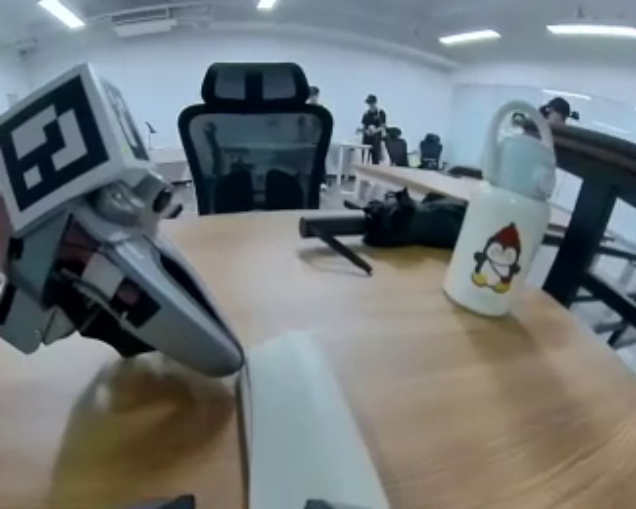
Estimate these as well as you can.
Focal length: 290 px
farther from camera: the spot at pixel (327, 359) than the spot at pixel (231, 388)? Reply YES or NO. -> YES.
Camera distance of the spot at pixel (26, 298)? -> About 11.7 cm from the camera.
Tell me how much more distant the spot at pixel (208, 79) is than the spot at pixel (192, 280). -> 75.2 cm behind.
Depth of the spot at pixel (413, 308) minus depth of the spot at pixel (181, 447)? -> The spot at pixel (413, 308) is 18.4 cm farther back.
